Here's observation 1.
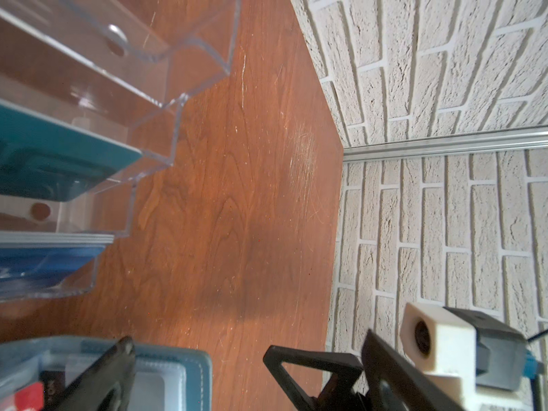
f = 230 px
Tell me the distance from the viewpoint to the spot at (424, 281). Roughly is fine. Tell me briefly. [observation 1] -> Somewhere near 59 centimeters.
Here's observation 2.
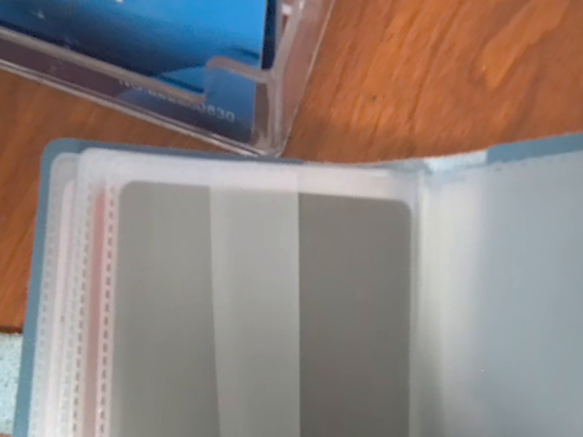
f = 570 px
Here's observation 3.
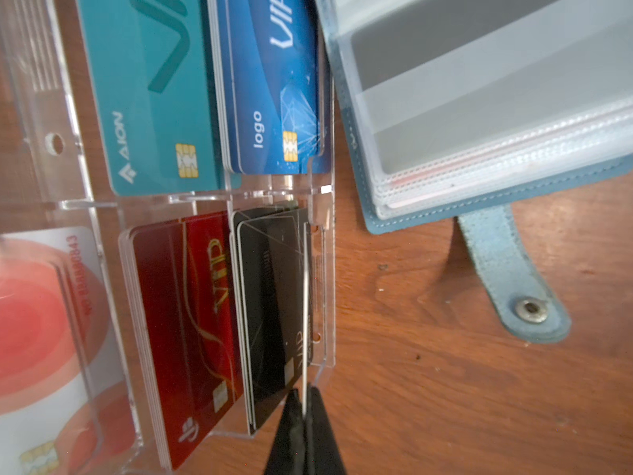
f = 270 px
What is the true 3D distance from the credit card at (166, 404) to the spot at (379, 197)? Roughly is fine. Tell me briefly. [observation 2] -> About 5 centimeters.
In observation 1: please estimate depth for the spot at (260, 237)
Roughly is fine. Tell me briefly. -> The depth is 28 centimeters.
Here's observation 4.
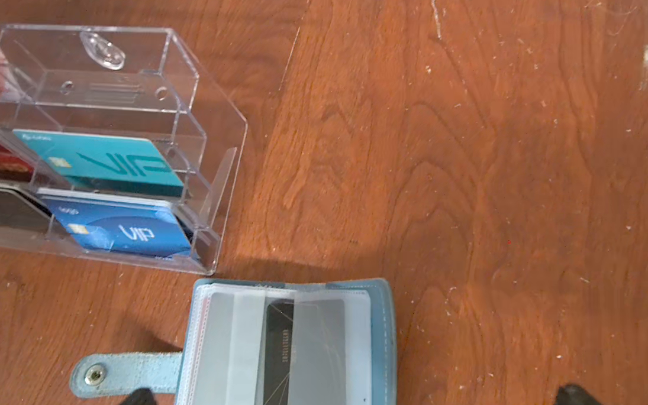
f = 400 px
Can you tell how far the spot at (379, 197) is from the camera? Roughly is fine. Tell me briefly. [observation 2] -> The depth is 11 centimeters.
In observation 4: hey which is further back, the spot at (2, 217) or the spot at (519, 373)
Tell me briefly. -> The spot at (2, 217), it's more distant.
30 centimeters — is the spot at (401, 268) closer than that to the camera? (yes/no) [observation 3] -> Yes.
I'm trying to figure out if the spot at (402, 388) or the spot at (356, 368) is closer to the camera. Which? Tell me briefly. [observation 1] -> The spot at (402, 388) is the nearer one.
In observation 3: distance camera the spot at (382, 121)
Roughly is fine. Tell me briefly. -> Its depth is about 10 centimeters.
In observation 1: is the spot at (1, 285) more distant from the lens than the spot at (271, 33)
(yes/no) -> No.
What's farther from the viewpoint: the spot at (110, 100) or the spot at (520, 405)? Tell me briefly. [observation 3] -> The spot at (520, 405) lies farther out.
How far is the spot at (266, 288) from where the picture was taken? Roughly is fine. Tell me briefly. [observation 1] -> Approximately 30 centimeters.
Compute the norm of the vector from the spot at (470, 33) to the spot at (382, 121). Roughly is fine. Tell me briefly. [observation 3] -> Roughly 4 centimeters in a straight line.
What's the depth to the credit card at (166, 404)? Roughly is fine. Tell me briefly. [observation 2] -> About 9 centimeters.
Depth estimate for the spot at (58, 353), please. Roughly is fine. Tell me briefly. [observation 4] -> Estimated at 28 centimeters.
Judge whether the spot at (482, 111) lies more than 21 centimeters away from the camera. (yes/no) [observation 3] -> No.
